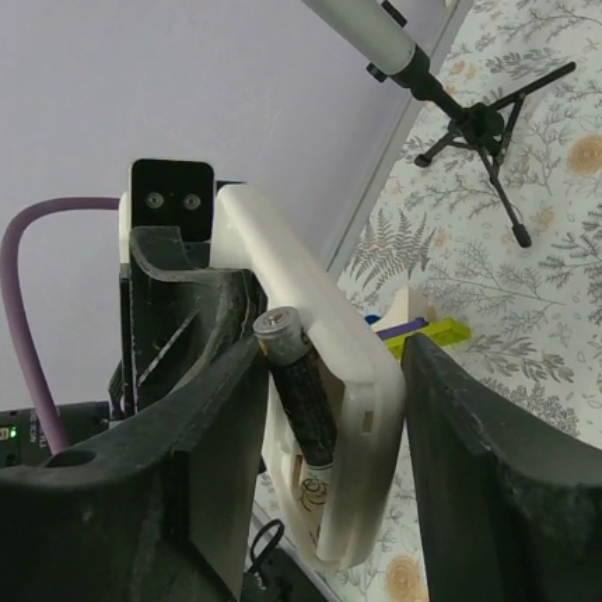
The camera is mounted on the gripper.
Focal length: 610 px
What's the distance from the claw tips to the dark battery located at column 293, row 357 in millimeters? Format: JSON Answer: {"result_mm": 25}
